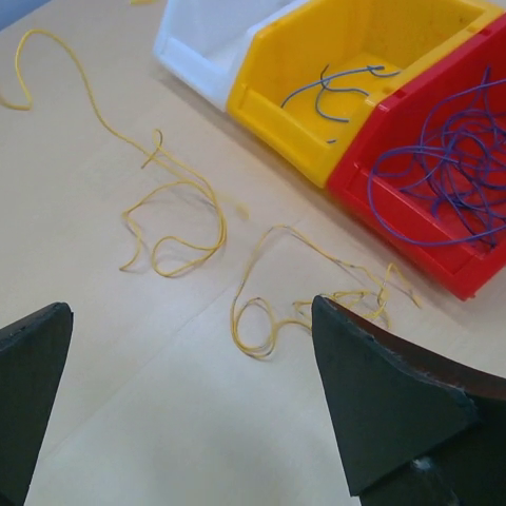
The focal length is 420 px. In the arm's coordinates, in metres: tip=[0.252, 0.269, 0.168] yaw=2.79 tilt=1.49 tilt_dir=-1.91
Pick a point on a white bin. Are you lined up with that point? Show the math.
White bin: at (206, 36)
Spot straight below the gripper: (232, 412)
Error right in the image ≈ -0.005 m
Error up in the image ≈ 0.370 m
Image right, in the arm's axes = (cos(yaw), sin(yaw)) = (cos(2.79), sin(2.79)) = (-0.939, 0.344)
Image up, in the arm's axes = (-sin(yaw), cos(yaw)) = (-0.344, -0.939)
Move = error right × image right + error up × image up = -0.005 × (-0.939, 0.344) + 0.370 × (-0.344, -0.939) = (-0.123, -0.349) m
Target = tip + move = (0.252, 0.269) + (-0.123, -0.349) = (0.129, -0.080) m
Length of the move = √((-0.123)² + (-0.349)²) = 0.370 m
Lined up (within 0.02 m)? 0.370 ≥ 0.02, so no
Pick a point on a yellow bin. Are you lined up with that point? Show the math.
Yellow bin: at (405, 36)
Spot straight below the gripper: (232, 412)
Error right in the image ≈ 0.176 m
Error up in the image ≈ 0.300 m
Image right, in the arm's axes = (cos(yaw), sin(yaw)) = (cos(2.79), sin(2.79)) = (-0.939, 0.344)
Image up, in the arm's axes = (-sin(yaw), cos(yaw)) = (-0.344, -0.939)
Move = error right × image right + error up × image up = 0.176 × (-0.939, 0.344) + 0.300 × (-0.344, -0.939) = (-0.268, -0.221) m
Target = tip + move = (0.252, 0.269) + (-0.268, -0.221) = (-0.016, 0.048) m
Length of the move = √((-0.268)² + (-0.221)²) = 0.347 m
Lined up (within 0.02 m)? 0.347 ≥ 0.02, so no
